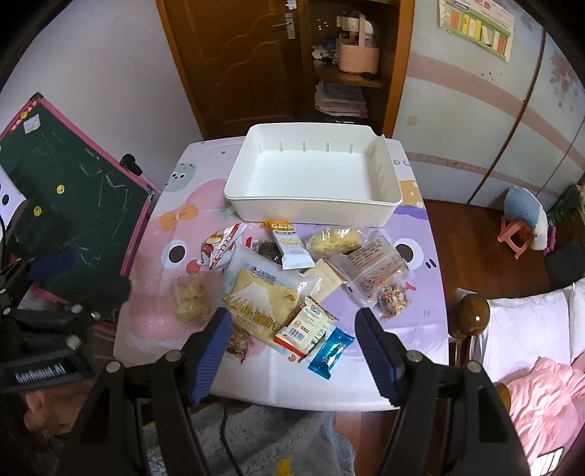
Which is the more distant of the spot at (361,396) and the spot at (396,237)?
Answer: the spot at (396,237)
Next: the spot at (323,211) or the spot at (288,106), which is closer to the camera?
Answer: the spot at (323,211)
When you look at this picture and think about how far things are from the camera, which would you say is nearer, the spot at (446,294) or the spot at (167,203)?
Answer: the spot at (167,203)
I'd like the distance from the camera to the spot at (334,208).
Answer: approx. 14.6 inches
